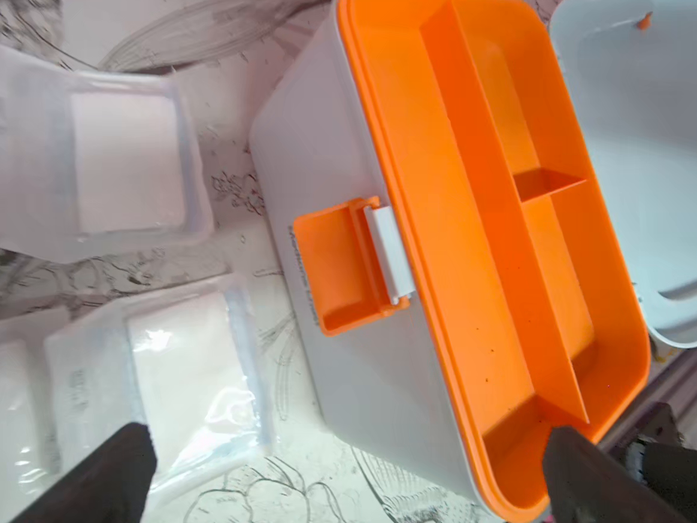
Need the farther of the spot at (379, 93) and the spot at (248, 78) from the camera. Farther: the spot at (248, 78)
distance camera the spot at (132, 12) I'd estimate 23.7 centimetres.
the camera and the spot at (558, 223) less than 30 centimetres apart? yes
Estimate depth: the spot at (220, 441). It's roughly 23.2 centimetres from the lens.
